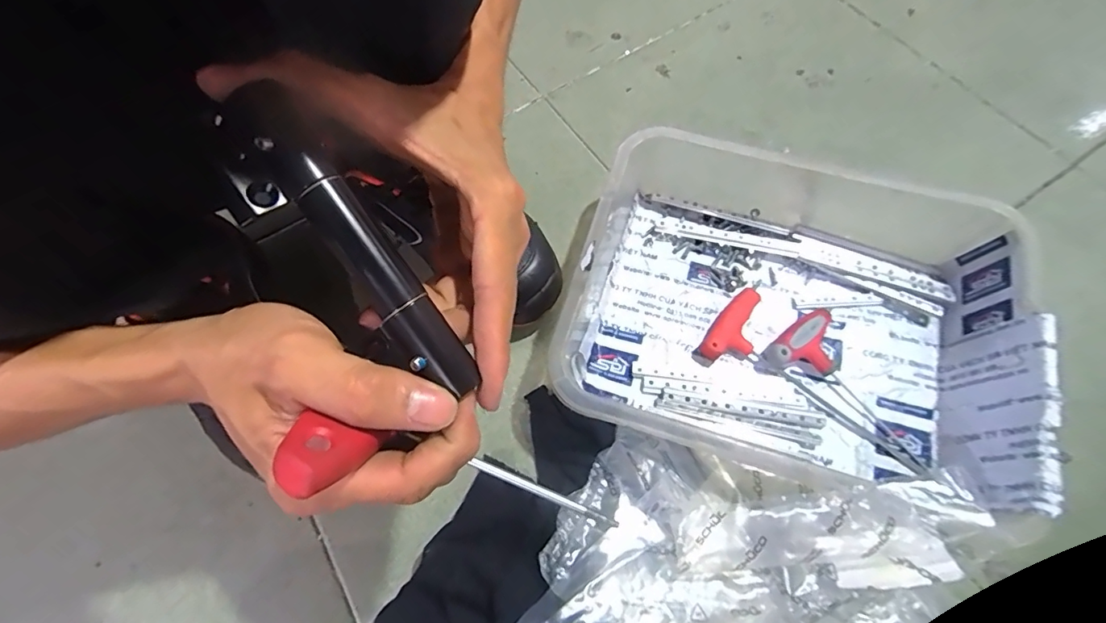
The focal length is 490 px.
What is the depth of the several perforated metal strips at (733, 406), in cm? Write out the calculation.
Edge pixels: (639, 375), (826, 426)
True size ≈ 16.3 cm
Size in pixels = √((826 - 639)² + (426 - 375)²) = 194 px
Distance from the camera = focal length · true size / size in pixels = 490 · 16.3 / 194 = 41.2 cm
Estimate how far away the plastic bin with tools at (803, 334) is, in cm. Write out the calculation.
Edge pixels: (565, 295), (1064, 459)
True size ≈ 44.4 cm
Size in pixels = √((1064 - 565)² + (459 - 295)²) = 525 px
Distance from the camera = focal length · true size / size in pixels = 490 · 44.4 / 525 = 41.4 cm
